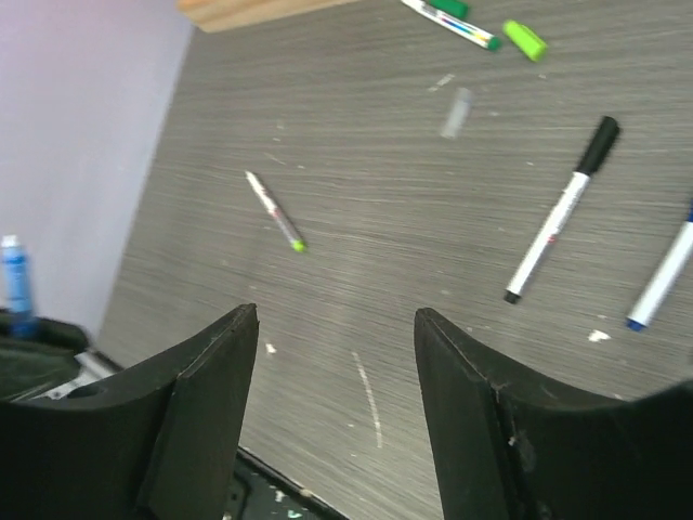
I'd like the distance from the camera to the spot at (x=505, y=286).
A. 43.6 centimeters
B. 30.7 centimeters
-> B. 30.7 centimeters
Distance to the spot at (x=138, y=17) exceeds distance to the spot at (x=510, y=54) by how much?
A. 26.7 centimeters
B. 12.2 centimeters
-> A. 26.7 centimeters
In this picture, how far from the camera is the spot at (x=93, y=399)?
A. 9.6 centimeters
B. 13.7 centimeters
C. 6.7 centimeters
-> C. 6.7 centimeters
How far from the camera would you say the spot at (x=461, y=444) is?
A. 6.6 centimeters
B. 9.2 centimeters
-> B. 9.2 centimeters
